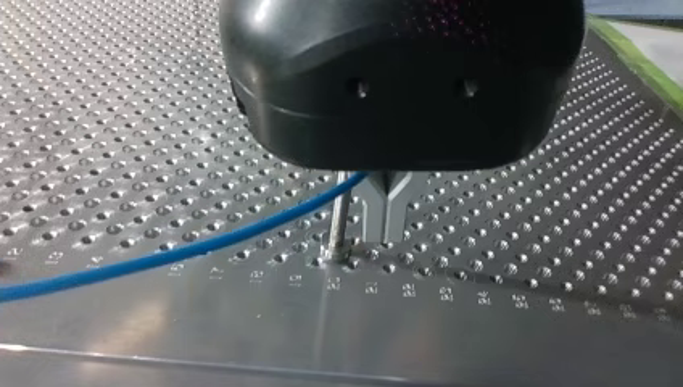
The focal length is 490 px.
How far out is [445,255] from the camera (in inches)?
11.12

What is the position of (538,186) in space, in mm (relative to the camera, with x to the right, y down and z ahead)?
(138, -16, 354)

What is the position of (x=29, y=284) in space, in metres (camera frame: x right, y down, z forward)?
(-0.142, 0.034, 0.220)

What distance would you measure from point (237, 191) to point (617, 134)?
0.343 metres

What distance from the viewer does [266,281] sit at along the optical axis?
250 millimetres

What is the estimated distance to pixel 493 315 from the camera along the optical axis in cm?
25.1

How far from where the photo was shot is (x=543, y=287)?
271mm

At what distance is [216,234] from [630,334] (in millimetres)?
225

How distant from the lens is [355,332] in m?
0.231

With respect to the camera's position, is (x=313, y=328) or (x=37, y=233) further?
(x=37, y=233)

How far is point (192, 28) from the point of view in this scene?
0.516m

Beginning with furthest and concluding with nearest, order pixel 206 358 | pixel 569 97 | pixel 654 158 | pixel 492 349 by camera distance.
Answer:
pixel 569 97, pixel 654 158, pixel 492 349, pixel 206 358

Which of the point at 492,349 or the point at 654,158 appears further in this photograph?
the point at 654,158

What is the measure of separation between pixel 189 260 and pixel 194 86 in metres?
0.207

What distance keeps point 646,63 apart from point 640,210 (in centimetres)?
36.5

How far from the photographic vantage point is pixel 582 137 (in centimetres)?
42.5

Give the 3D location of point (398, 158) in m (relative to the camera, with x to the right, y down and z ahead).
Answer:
(0.009, -0.009, 0.089)

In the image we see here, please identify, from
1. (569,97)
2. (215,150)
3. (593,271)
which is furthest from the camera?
(569,97)

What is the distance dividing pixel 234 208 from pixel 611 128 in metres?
0.352

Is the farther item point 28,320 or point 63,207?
point 63,207

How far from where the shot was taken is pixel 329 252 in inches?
10.52

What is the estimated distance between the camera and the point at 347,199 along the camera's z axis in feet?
0.819

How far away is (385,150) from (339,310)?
0.540ft
